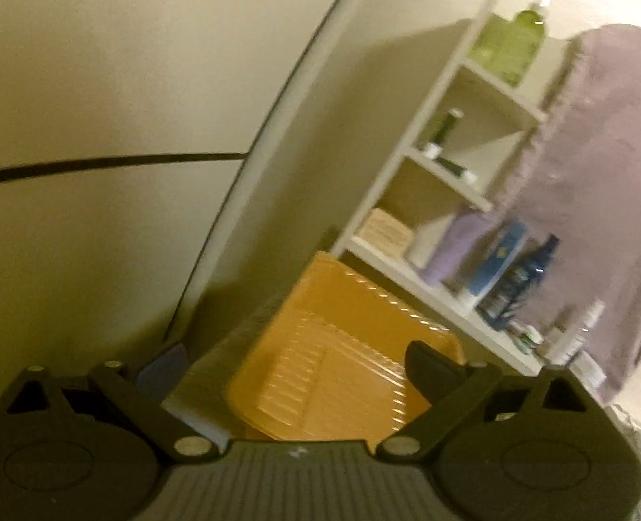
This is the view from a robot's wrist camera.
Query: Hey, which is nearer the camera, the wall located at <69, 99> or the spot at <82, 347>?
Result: the wall located at <69, 99>
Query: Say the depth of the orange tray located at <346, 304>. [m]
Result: 0.406 m
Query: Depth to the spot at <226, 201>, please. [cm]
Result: 49.4 cm
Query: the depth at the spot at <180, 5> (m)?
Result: 0.194 m
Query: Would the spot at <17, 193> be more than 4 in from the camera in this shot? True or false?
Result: true
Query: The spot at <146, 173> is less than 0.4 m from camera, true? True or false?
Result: true
